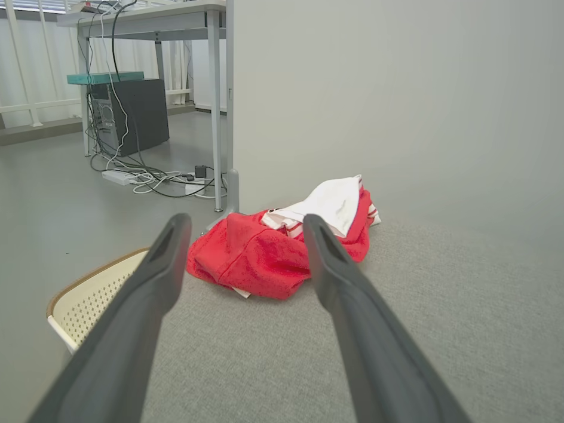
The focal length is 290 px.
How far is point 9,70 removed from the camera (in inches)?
80.57

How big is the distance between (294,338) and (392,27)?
2.242ft

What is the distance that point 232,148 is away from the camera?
38.87 inches

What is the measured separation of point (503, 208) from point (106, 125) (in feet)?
6.466

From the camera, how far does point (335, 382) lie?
0.229 meters

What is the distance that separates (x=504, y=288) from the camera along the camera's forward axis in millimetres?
327

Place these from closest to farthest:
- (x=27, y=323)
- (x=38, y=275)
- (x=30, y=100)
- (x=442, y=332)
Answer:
(x=442, y=332)
(x=27, y=323)
(x=38, y=275)
(x=30, y=100)

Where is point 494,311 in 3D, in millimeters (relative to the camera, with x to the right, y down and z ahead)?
(204, 96, 295)

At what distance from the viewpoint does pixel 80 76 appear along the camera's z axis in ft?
5.061

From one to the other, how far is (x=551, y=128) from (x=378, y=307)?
740 millimetres

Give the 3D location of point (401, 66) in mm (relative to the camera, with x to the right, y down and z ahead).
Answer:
(268, -327, 665)

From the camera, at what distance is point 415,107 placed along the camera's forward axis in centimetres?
68.5

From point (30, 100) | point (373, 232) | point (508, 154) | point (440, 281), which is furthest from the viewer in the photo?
point (30, 100)

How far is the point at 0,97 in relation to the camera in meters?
2.055

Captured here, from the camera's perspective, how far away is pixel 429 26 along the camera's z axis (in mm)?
614

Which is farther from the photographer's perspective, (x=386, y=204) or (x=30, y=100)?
(x=30, y=100)

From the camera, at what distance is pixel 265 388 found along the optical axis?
224 mm

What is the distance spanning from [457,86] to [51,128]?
299.3 centimetres

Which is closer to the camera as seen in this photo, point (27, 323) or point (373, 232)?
point (373, 232)

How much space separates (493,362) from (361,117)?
0.618 m

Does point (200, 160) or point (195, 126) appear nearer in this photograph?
point (200, 160)

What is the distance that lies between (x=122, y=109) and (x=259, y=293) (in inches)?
73.50

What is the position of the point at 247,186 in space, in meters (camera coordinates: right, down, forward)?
(-0.122, -0.088, 1.021)
